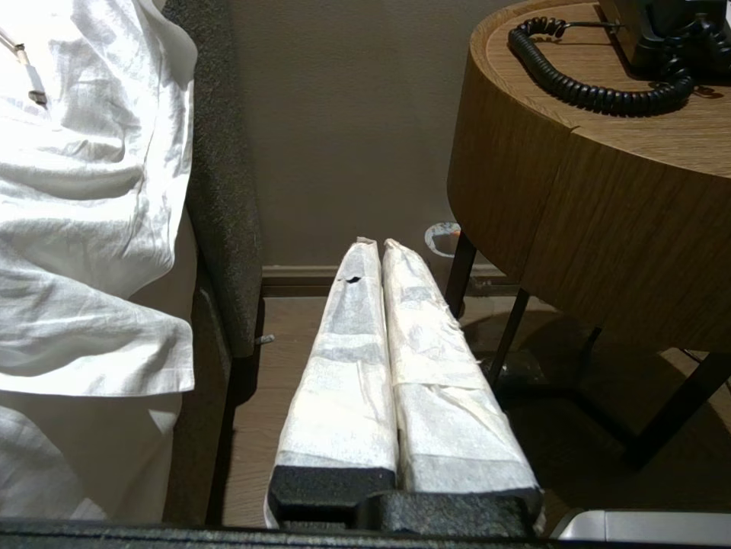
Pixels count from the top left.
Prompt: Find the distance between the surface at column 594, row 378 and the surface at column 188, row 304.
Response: 0.733 m

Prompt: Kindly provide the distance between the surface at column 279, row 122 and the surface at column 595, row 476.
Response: 0.745 m

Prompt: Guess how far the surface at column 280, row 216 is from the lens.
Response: 0.923 m

